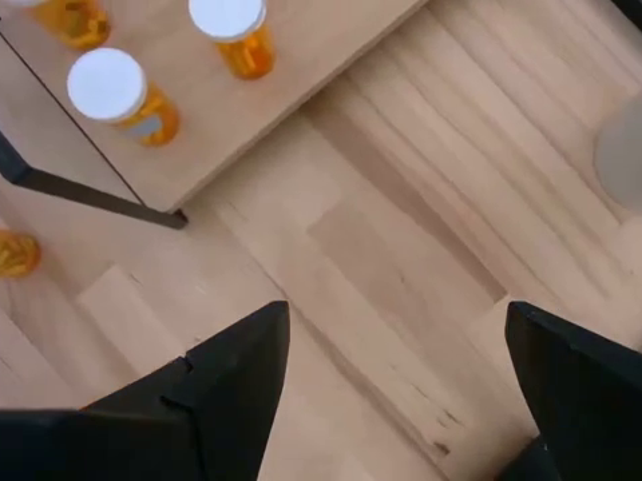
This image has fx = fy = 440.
What would you say the width of the orange medicine bottle at (114, 95) is? Reply in plain English.

To grasp the orange medicine bottle at (114, 95), the gripper must open about 1.5 inches.

From the camera, how far is the orange medicine bottle at (114, 95)? Reply in plain English.

The orange medicine bottle at (114, 95) sits 10.2 inches from the camera.

